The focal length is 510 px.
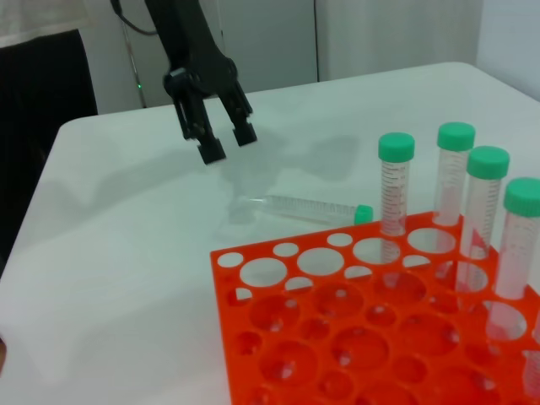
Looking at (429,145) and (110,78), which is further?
(110,78)

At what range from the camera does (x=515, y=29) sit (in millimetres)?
679

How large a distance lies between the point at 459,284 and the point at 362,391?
0.105 m

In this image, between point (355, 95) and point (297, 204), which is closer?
point (297, 204)

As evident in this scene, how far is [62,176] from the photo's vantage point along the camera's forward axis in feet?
1.892

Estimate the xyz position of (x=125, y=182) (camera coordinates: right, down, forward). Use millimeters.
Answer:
(-163, -23, 556)

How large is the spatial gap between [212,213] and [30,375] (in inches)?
8.30

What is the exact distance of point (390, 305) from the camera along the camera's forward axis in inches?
11.82

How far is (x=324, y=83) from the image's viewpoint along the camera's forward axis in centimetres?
77.3

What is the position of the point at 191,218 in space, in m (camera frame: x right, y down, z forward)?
(-0.081, 0.014, 0.490)

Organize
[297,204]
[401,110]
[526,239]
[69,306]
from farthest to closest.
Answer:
1. [401,110]
2. [297,204]
3. [69,306]
4. [526,239]

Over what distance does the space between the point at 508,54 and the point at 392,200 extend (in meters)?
0.487

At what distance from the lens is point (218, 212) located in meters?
0.496

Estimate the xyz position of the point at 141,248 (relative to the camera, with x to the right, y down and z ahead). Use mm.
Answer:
(-119, 39, 455)

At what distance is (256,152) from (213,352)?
0.973 ft

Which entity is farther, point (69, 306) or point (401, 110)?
point (401, 110)

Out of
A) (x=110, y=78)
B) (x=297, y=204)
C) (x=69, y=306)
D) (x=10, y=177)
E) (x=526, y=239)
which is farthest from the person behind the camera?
(x=110, y=78)

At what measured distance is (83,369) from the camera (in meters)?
0.346

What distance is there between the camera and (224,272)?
1.067 feet

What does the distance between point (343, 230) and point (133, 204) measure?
0.825ft

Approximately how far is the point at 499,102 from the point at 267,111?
0.983 ft

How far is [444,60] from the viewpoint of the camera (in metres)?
0.949

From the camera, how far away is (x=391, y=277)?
0.323 meters
